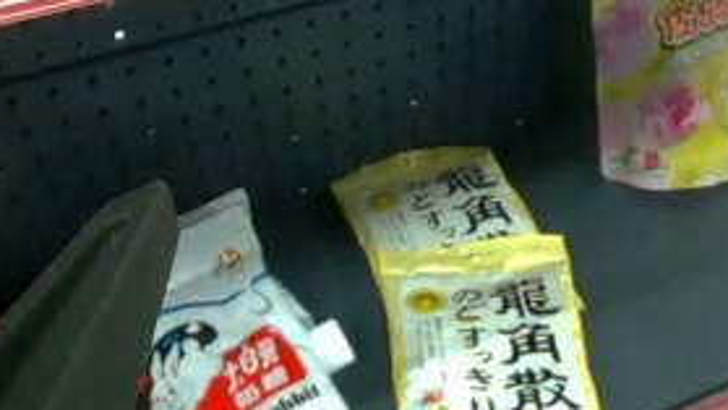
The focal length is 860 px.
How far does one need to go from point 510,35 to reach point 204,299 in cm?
30.2

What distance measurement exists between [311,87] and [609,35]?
0.719 ft

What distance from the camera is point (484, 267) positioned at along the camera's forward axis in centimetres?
59.0

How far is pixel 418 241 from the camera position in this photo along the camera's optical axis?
0.614 metres

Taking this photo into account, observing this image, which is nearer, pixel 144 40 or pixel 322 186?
pixel 144 40

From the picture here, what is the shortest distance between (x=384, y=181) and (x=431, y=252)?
0.278ft

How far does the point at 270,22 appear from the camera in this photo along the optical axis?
581 mm

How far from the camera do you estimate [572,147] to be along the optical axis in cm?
69.8

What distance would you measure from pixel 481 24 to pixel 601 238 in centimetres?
18.3

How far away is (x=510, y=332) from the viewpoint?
0.546m

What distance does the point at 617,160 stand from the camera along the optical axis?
2.166 feet

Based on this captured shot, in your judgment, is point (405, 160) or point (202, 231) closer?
point (202, 231)

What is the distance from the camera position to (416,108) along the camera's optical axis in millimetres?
665

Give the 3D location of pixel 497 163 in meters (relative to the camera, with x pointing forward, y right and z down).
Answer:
(0.676, 0.108, -0.033)

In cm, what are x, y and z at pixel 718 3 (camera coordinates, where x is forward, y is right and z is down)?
(60.7, 25.9, -14.6)

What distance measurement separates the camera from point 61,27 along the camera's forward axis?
542 mm

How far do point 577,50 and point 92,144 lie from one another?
370 mm

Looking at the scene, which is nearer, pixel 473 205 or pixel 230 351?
pixel 230 351

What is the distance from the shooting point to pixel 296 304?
0.548 metres

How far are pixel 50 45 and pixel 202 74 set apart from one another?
9.4cm

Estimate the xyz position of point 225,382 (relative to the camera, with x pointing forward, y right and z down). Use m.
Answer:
(0.513, -0.080, 0.106)
